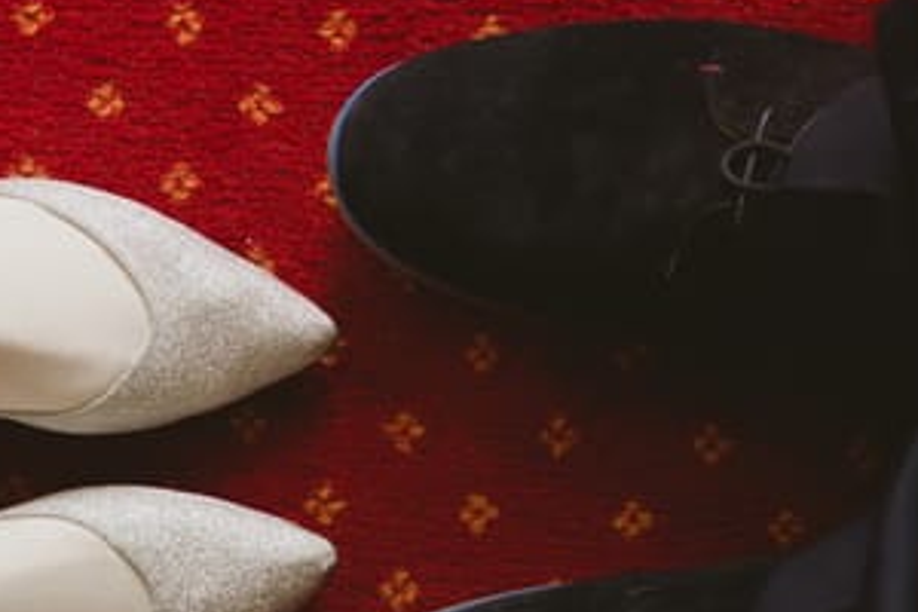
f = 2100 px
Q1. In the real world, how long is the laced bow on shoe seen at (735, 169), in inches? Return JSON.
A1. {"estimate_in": 2.5}

